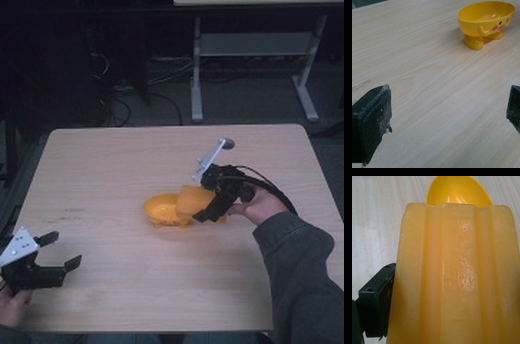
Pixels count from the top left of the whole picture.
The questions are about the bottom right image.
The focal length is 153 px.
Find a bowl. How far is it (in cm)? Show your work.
Location: (459, 189)
Endpoints: (428, 189), (486, 191)
Apparent size = √((486 - 428)² + (191 - 189)²) = 58 px
Real size ≈ 6.8 cm
Depth = focal length × real size / apparent size = 153 × 6.8 / 58 = 17.9 cm
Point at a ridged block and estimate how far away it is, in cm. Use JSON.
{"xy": [459, 277], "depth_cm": 7.6}
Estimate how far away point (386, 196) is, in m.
0.23
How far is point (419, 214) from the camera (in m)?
0.09
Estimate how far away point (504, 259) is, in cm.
7.9
